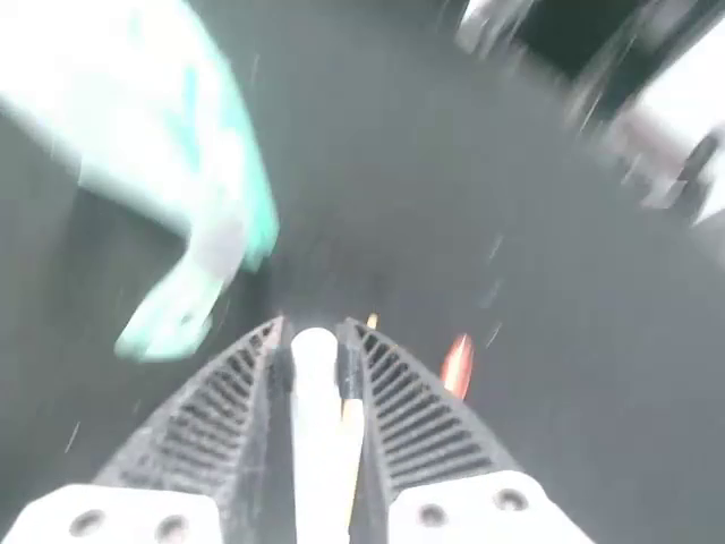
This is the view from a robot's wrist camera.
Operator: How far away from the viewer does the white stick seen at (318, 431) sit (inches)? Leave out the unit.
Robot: 5
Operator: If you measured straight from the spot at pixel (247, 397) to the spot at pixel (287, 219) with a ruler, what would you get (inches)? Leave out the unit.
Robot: 9
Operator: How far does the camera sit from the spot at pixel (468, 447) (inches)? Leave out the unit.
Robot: 4
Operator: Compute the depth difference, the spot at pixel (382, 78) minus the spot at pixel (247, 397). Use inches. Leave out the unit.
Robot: 12
